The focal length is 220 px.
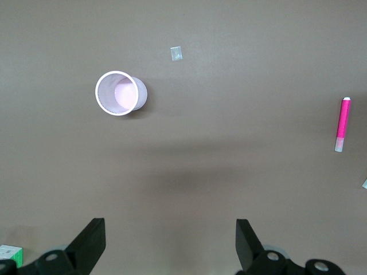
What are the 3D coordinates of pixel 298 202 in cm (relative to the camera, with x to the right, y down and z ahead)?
(30.2, 16.6, 58.5)

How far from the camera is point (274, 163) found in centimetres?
56.4

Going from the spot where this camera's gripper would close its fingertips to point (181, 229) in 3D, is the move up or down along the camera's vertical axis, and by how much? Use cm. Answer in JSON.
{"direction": "down", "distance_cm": 18.9}

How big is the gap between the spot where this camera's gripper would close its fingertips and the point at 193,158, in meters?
0.408

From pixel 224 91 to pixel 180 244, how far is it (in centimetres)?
43.9

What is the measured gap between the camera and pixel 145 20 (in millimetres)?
504

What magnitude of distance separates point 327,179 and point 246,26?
429 millimetres

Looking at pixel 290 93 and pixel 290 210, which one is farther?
pixel 290 210

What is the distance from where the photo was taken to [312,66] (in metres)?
0.509

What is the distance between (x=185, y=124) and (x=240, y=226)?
1.395 ft

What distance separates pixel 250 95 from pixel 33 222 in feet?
2.280

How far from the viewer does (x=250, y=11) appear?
1.606ft

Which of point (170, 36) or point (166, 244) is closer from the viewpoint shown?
point (170, 36)

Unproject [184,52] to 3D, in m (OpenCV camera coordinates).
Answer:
(-0.002, -0.205, 0.515)

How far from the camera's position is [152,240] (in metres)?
0.630

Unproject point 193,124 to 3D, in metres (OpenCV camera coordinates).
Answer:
(0.020, -0.038, 0.551)

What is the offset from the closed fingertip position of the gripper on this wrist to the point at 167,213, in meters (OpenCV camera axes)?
(-0.036, 0.141, 0.445)

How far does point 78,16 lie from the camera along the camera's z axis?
0.508 m

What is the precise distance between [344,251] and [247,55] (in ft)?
1.946

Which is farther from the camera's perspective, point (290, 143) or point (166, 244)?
point (166, 244)

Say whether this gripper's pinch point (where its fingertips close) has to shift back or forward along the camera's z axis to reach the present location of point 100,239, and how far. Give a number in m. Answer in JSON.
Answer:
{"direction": "back", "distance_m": 0.020}

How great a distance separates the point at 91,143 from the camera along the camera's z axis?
574 mm

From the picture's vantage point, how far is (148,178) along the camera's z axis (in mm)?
588

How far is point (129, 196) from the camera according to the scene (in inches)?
23.72

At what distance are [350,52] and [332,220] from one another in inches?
16.81

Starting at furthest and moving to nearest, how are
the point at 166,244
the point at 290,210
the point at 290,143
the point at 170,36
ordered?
1. the point at 166,244
2. the point at 290,210
3. the point at 290,143
4. the point at 170,36

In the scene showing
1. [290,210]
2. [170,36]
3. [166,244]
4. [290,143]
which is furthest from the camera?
[166,244]
